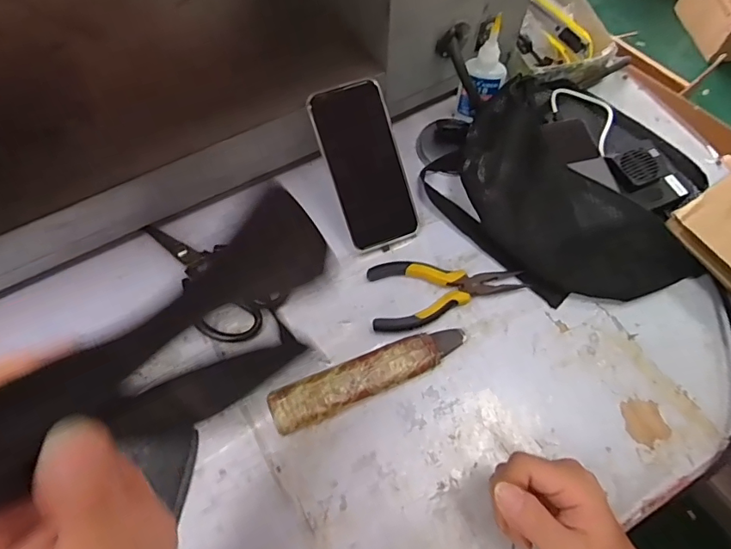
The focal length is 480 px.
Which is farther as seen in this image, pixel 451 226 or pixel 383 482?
pixel 451 226

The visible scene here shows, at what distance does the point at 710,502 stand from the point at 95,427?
1.30 metres

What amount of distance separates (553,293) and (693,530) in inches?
38.30

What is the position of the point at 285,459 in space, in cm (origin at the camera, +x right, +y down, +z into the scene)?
(-7.1, 16.2, 42.4)

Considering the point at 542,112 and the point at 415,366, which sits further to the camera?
the point at 542,112

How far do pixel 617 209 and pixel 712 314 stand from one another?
149 millimetres

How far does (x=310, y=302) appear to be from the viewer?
1.600ft

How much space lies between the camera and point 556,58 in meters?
0.60

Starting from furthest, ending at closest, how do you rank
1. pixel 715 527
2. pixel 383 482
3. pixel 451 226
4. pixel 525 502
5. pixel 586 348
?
pixel 715 527 → pixel 451 226 → pixel 586 348 → pixel 383 482 → pixel 525 502

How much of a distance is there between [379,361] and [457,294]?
0.10 meters

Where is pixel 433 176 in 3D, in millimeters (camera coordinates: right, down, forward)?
(77, -111, 550)

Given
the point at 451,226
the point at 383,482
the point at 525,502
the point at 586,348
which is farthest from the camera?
the point at 451,226

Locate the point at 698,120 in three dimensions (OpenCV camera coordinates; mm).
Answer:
(766, -355, 1109)

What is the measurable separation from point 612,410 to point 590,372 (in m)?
0.04

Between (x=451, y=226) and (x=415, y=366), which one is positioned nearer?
(x=415, y=366)

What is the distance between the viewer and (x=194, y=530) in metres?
0.40

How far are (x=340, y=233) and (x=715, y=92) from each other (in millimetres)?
1676

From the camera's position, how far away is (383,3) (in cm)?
43.5

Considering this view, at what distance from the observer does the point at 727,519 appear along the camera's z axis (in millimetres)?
1031

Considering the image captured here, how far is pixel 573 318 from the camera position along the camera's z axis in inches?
18.73

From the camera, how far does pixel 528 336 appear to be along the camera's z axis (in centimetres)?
47.2

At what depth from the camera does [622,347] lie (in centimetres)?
46.7

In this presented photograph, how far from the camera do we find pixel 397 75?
1.646ft
